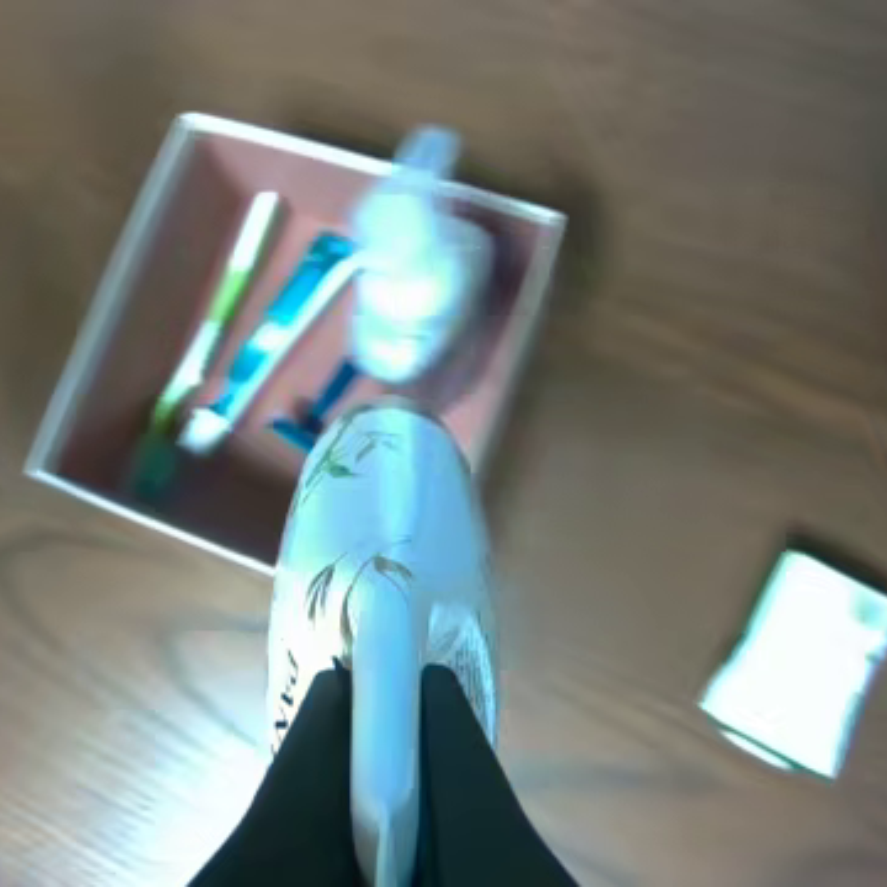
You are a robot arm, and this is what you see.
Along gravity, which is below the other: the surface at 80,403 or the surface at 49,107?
The surface at 49,107
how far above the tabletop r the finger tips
32.7 cm
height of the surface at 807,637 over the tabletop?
3.1 cm
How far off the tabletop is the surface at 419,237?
16.0 cm
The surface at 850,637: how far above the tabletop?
3.1 cm
